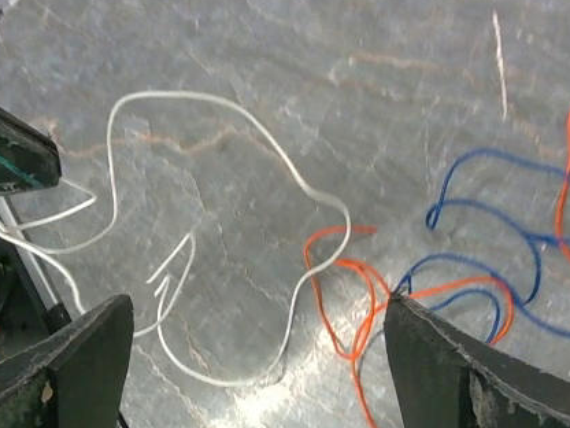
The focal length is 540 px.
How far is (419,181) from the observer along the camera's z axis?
0.309 metres

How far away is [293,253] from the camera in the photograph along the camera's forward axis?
32.2 centimetres

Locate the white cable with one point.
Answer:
[270, 140]

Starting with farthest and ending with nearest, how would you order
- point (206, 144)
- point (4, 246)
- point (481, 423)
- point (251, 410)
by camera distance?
point (4, 246) → point (206, 144) → point (251, 410) → point (481, 423)

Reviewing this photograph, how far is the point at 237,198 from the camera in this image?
347 millimetres

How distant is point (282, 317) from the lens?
0.312m

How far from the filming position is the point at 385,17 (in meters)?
0.351

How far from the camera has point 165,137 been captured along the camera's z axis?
1.257 feet

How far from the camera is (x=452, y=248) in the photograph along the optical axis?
0.956ft

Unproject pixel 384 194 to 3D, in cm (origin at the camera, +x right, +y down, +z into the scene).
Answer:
(5.7, -1.1, 31.4)

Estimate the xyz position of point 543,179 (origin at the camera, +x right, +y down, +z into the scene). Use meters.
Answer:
(0.136, -0.018, 0.287)

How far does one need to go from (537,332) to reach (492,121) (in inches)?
4.64

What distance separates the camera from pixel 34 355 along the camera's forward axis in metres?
0.099

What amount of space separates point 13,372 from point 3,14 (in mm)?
509

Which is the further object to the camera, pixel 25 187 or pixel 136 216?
pixel 136 216

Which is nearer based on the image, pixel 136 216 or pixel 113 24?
pixel 136 216

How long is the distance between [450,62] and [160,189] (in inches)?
7.98

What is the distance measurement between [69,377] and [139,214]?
0.919 ft
